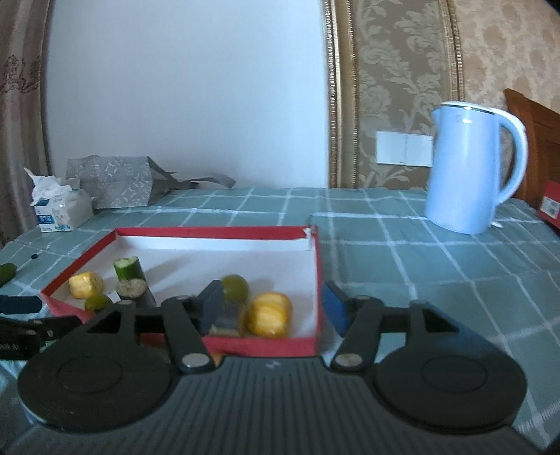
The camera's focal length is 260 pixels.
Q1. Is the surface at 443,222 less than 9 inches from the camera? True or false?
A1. false

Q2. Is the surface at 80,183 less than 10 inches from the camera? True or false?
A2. false

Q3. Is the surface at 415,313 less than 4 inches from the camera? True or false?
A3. true

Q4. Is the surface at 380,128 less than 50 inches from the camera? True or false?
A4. true

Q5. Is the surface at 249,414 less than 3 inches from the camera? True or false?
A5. true

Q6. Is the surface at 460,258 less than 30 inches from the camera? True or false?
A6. true

